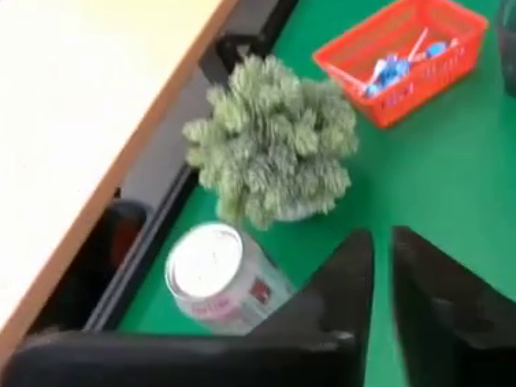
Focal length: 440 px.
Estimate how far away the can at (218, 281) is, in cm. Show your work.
True span ≈ 6.0 cm
Endpoints: (184, 311), (259, 247)
Apparent span = √((259 − 184)² + (311 − 247)²) = 99 px
Distance from the camera = focal length × true span / apparent span = 440 × 6.0 / 99 = 26.7 cm
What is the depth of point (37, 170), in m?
0.592
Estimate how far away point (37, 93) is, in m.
0.725
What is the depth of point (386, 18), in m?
0.499
